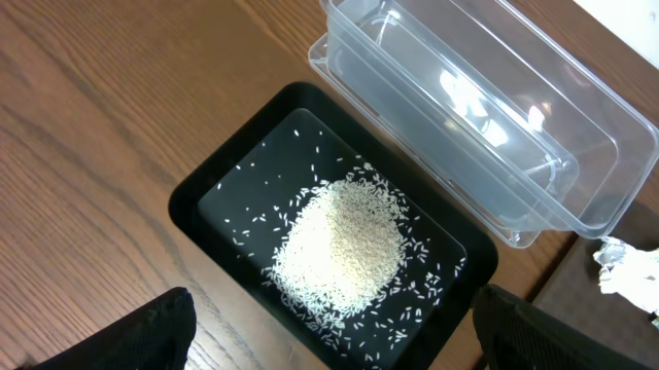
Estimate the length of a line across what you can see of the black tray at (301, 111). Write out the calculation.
Actual span ≈ 28.3 cm
Opposite edges: (229, 139), (447, 337)
Span in the image = √((447 − 229)² + (337 − 139)²) = 294 px
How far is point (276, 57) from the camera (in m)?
0.385
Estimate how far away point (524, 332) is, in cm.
7.2
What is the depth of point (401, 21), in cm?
40.9
